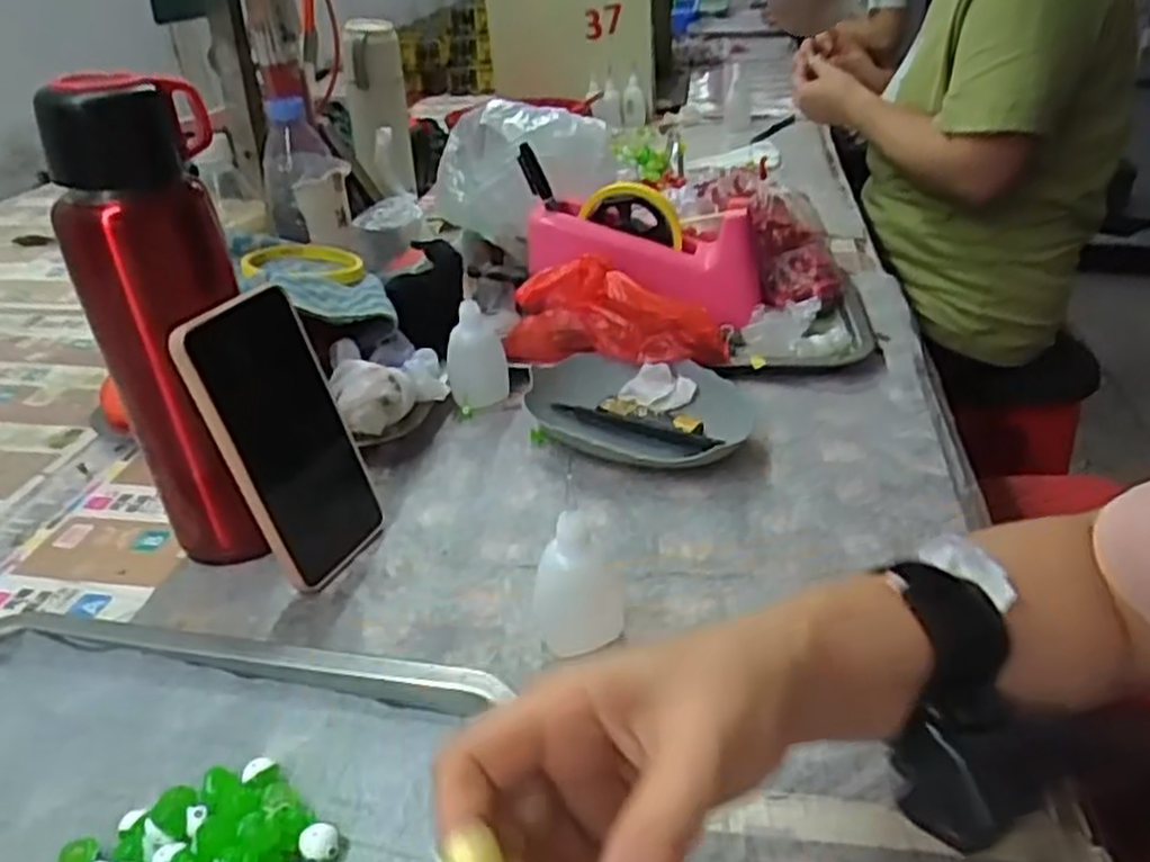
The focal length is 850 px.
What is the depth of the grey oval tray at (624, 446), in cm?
60.2
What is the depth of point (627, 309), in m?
0.62
